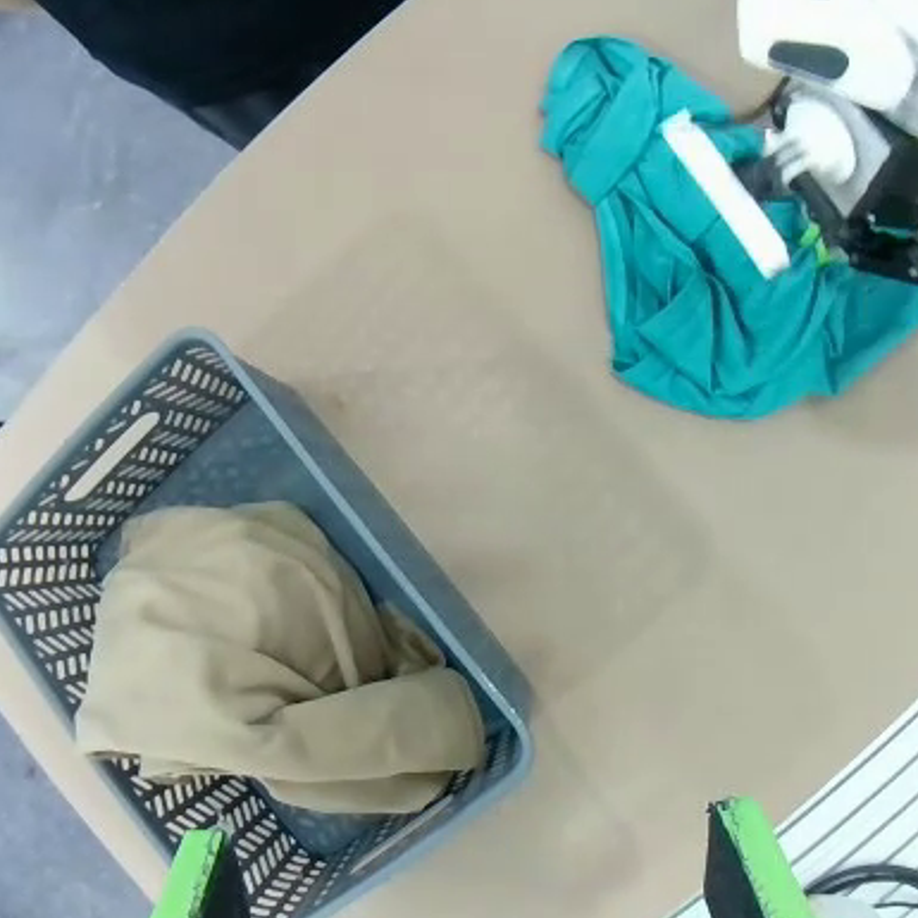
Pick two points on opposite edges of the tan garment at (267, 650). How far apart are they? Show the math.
Real span ≈ 21.5 cm
Edge pixels: (99, 616), (468, 691)
Span in the image = √((468 − 99)² + (691 − 616)²) = 377 px
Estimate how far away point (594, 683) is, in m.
0.54
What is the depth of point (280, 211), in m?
0.57
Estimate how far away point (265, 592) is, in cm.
46.2
